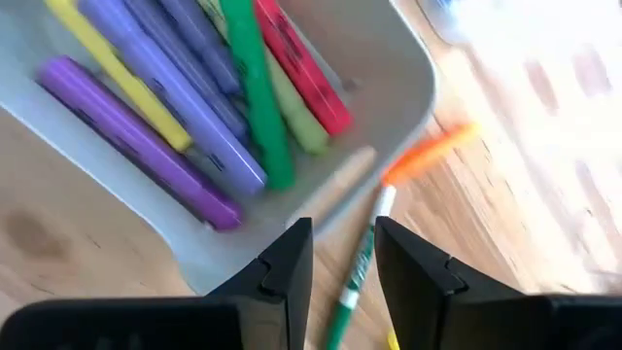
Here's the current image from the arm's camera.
**Question:** What depth does the camera see the spot at pixel (578,271) at?
A) 7.2 centimeters B) 31.5 centimeters C) 3.5 centimeters D) 15.1 centimeters
**Answer:** B)

**Question:** 10 centimeters — is the green-and-white marker at (352,277) closer than that to the camera?
A) No B) Yes
**Answer:** A)

**Question:** Which one is closer up, the spot at pixel (362,69) or the spot at pixel (439,121)?
A) the spot at pixel (439,121) B) the spot at pixel (362,69)
**Answer:** B)

**Question:** Does the orange marker at (427,154) fall at a range of less than 50 centimeters from the camera?
A) No B) Yes
**Answer:** B)

